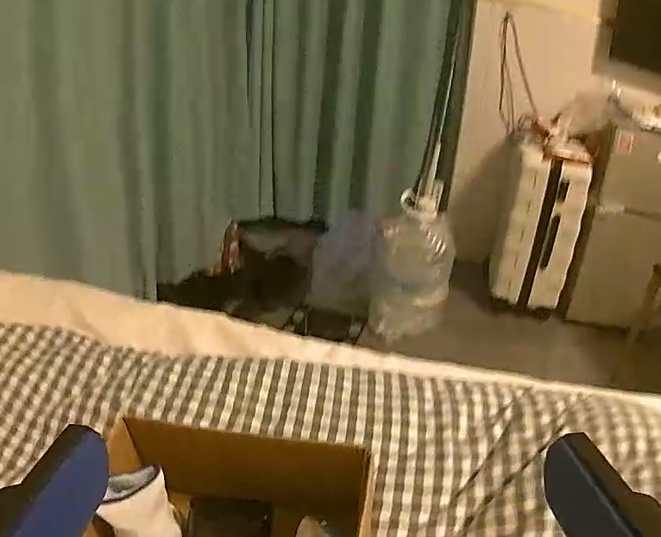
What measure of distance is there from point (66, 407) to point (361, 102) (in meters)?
2.00

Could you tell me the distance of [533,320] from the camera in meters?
1.96

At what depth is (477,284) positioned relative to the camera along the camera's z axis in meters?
2.17

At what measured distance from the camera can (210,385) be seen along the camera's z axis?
57.4 centimetres

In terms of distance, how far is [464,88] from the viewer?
2082 mm

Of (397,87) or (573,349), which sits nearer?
(573,349)

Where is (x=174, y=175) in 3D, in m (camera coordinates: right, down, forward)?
(-0.531, -0.318, 1.747)

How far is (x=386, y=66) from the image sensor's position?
7.014 feet

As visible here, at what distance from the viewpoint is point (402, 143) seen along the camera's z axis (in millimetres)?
2309

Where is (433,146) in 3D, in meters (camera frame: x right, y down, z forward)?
(0.452, -0.537, 2.268)

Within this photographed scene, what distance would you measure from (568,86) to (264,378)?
6.271 feet

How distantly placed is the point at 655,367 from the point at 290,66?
197.2 cm

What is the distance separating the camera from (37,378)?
21.57 inches

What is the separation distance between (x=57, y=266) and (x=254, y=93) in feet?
4.31

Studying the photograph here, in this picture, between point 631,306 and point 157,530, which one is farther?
point 631,306

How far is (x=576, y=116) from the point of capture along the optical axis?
1.90m

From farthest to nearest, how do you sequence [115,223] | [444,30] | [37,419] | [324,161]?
[324,161] > [444,30] > [115,223] > [37,419]

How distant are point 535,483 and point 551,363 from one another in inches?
58.00

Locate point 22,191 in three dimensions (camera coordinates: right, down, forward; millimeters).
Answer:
(-704, -180, 1063)

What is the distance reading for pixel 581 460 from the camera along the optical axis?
9.3cm

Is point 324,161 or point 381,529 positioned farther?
point 324,161

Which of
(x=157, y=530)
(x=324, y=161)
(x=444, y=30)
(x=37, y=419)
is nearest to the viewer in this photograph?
(x=157, y=530)

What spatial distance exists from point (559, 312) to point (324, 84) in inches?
54.99
